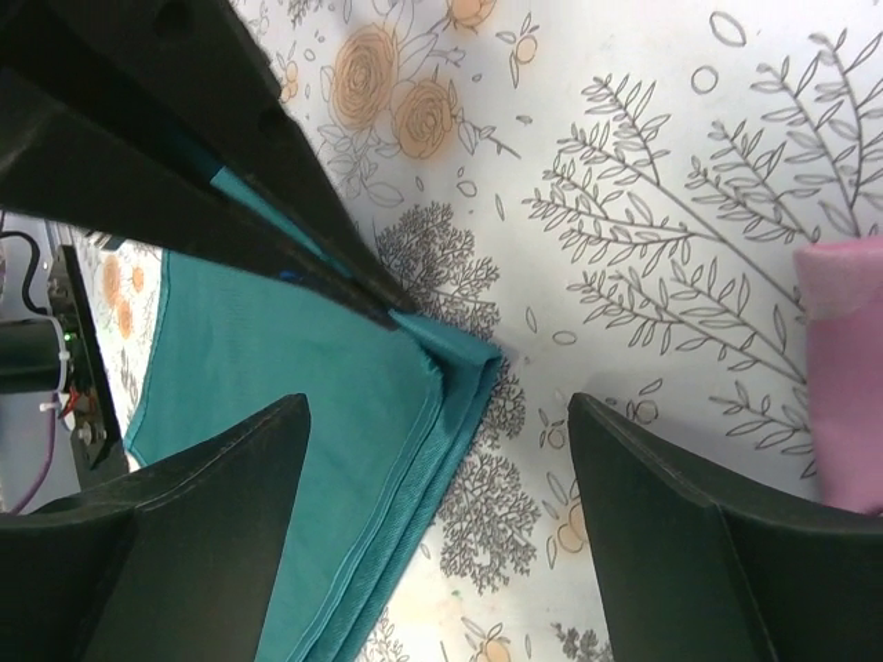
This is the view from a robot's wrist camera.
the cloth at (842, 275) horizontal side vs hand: right
